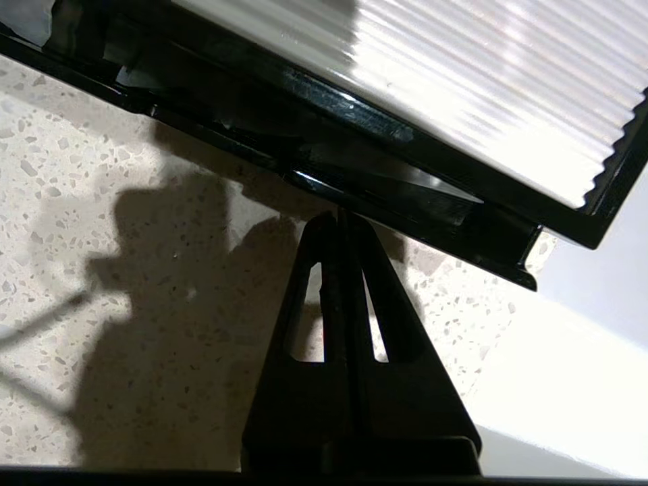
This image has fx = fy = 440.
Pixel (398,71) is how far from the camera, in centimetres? Approx. 11.0 cm.
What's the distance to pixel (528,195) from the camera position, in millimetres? Approx. 117 mm.
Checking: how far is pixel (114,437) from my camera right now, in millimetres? Approx. 188 mm.
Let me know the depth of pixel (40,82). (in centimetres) Approx. 15.7 cm.
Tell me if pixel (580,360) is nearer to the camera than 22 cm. Nope.
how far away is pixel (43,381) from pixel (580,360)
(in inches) Approx. 15.6 in.
